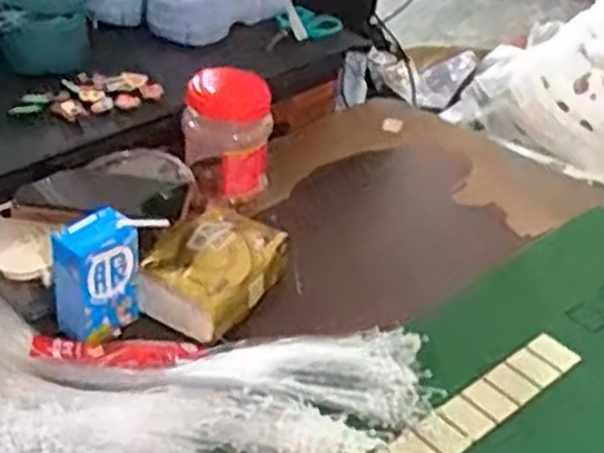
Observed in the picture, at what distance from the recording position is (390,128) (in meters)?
1.076

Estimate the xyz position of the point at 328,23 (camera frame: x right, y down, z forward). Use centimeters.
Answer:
(3.3, -26.5, 107.1)

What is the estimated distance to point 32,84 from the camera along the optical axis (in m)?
0.884

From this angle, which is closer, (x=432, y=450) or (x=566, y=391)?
(x=432, y=450)

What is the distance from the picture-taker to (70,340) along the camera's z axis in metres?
0.692

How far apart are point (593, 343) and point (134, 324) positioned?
0.415m

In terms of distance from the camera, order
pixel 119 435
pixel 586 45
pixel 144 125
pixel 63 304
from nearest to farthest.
pixel 119 435
pixel 63 304
pixel 144 125
pixel 586 45

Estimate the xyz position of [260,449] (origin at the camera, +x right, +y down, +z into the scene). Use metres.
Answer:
(-0.032, 0.165, 0.619)

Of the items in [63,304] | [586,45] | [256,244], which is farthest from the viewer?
[586,45]

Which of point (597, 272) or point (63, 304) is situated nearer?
point (63, 304)

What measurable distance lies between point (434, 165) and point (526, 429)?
18.96 inches

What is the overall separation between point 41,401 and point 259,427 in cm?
17.2

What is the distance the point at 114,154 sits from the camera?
2.693 feet

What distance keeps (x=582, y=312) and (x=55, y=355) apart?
19.26 inches

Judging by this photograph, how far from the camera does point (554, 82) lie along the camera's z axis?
1.146 meters

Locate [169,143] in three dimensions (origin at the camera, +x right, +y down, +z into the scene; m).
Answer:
(-0.144, -0.090, 0.869)

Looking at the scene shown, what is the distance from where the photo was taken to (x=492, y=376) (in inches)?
29.02

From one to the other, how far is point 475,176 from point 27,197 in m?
0.538

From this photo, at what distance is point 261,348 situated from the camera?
70.2cm

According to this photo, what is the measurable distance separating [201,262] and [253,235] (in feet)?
0.199

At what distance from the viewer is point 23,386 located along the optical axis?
637mm

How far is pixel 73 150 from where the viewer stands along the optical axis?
31.77 inches
